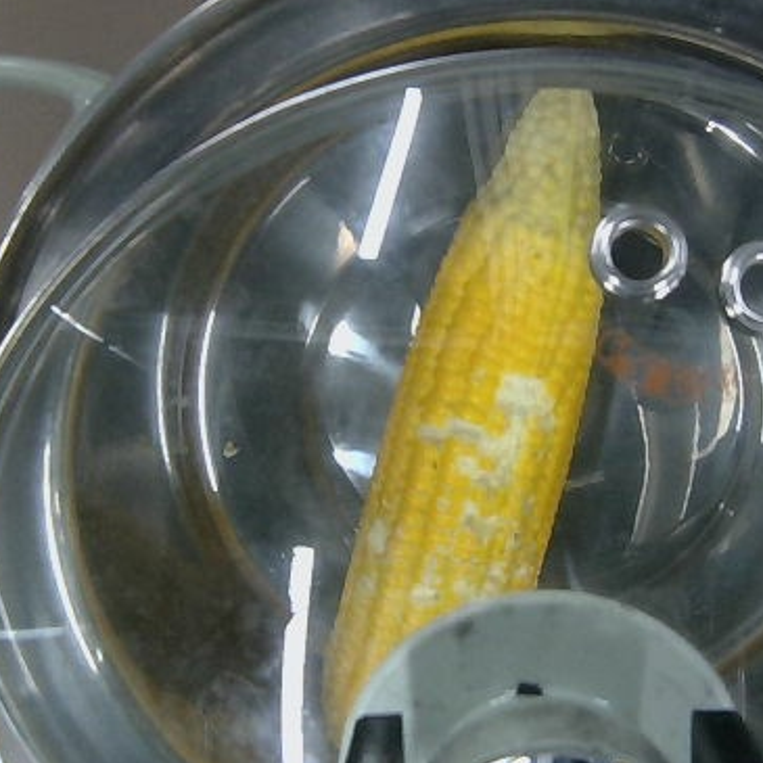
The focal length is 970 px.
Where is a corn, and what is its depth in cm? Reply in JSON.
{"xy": [481, 427], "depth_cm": 22.8}
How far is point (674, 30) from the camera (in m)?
0.178
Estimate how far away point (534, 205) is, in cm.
21.5
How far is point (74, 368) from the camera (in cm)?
20.3
